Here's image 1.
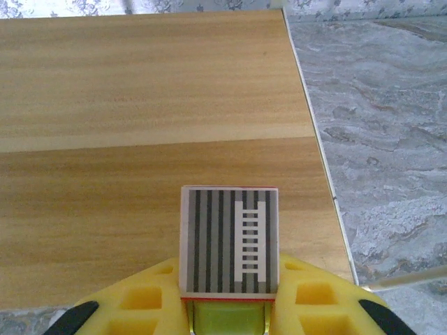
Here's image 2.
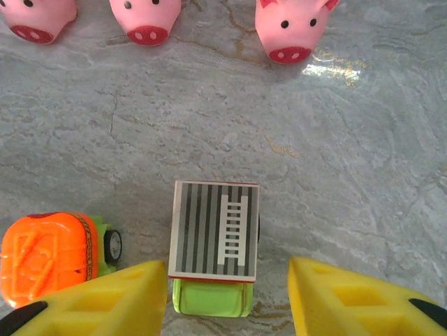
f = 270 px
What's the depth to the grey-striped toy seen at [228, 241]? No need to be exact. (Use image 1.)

About 70 mm.

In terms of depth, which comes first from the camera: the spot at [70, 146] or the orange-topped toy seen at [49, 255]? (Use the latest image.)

The closer one is the orange-topped toy seen at [49, 255].

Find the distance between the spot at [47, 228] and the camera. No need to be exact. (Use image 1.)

128 mm or so.

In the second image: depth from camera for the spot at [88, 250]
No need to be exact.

89 mm.

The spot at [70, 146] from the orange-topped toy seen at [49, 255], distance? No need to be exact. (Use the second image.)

approx 59 mm

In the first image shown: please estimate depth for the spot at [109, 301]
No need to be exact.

Roughly 65 mm from the viewpoint.

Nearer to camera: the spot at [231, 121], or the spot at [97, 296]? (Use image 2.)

the spot at [97, 296]

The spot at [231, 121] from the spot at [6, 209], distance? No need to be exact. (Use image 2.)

Around 108 mm.

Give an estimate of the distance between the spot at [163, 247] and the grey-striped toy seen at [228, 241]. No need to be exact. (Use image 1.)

Estimated: 64 mm.

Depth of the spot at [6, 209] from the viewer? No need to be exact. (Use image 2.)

That's 120 mm.

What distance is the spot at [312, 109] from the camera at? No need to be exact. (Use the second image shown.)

Approximately 123 mm.

